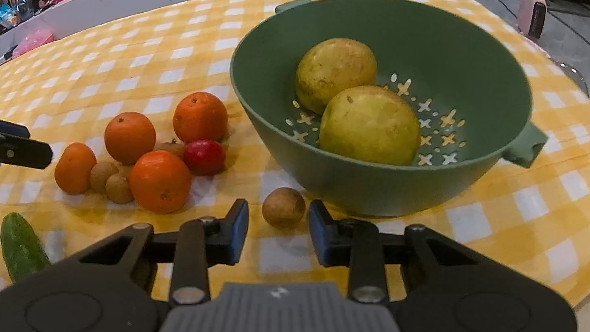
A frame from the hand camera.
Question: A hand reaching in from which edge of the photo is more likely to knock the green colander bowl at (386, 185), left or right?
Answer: right

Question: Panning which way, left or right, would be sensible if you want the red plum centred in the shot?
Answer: left

